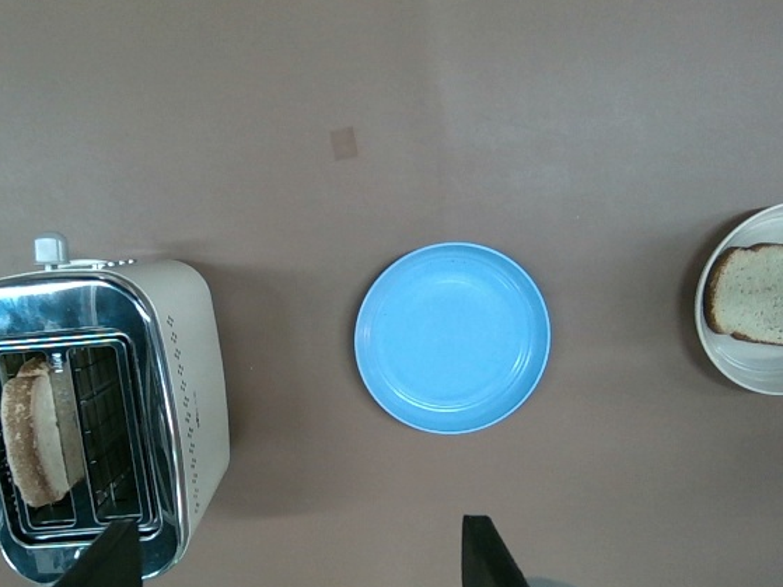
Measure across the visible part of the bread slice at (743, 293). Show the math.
Real size ≈ 9.4 cm
Edge pixels: (743, 248), (743, 339)
Apparent size = 339 − 248 = 91 px
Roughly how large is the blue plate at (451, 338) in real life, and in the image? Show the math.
Real size ≈ 20.0 cm
Edge pixels: (355, 338), (549, 338)
Apparent size = 549 − 355 = 194 px
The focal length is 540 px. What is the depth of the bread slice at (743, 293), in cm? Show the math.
Depth = focal length × real size ÷ apparent size = 540 × 9.4 ÷ 91 = 55.8 cm
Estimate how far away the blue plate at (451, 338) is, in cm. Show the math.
Depth = focal length × real size ÷ apparent size = 540 × 20.0 ÷ 194 = 55.7 cm
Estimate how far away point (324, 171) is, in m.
0.55
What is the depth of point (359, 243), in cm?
56.0
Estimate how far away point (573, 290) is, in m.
0.57
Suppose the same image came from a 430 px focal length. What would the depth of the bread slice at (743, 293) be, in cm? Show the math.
Depth = focal length × real size ÷ apparent size = 430 × 9.4 ÷ 91 = 44.4 cm
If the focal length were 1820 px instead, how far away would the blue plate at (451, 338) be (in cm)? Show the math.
Depth = focal length × real size ÷ apparent size = 1820 × 20.0 ÷ 194 = 187.6 cm
